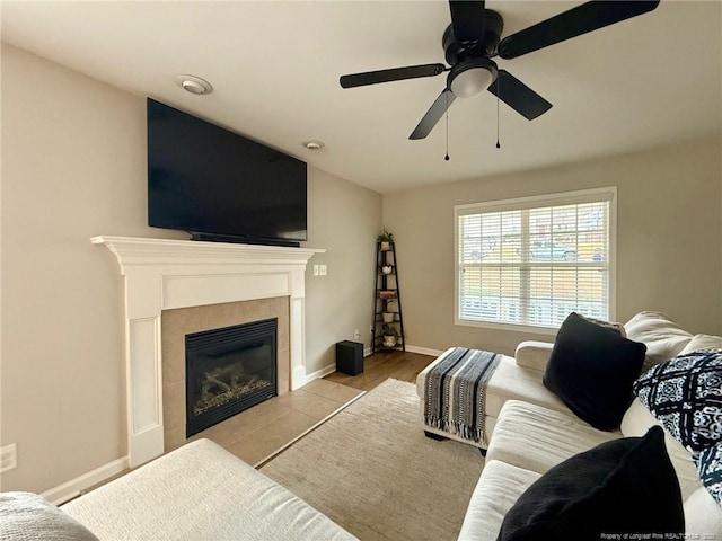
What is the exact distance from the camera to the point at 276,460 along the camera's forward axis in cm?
195

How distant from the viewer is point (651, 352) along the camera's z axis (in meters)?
1.57

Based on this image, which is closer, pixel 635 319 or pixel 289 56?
pixel 289 56

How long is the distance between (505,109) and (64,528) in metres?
2.79

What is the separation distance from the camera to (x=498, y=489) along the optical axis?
107cm

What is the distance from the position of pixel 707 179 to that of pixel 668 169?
29 cm

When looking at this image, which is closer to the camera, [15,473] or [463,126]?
[15,473]

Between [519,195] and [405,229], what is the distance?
59.8 inches

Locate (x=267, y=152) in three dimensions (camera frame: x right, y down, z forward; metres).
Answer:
(-0.85, -1.08, 2.69)

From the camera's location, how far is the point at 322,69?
1.69 metres

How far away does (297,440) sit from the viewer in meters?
2.17

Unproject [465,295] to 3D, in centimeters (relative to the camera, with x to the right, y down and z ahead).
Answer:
(141, 34, 399)

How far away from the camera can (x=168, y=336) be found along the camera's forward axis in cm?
209

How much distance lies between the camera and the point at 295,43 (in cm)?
149

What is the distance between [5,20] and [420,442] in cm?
324

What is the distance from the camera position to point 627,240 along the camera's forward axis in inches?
118

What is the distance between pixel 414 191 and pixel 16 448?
4298 millimetres

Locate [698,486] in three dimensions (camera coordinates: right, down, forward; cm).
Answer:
(107, 69, 94)

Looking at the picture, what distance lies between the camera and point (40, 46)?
4.97ft

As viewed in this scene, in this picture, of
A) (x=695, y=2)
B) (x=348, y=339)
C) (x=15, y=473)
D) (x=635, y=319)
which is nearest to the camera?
(x=695, y=2)

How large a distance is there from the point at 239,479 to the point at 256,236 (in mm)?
1925

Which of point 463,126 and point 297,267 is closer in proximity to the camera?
point 463,126

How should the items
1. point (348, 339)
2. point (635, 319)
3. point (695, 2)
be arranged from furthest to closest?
point (348, 339) → point (635, 319) → point (695, 2)
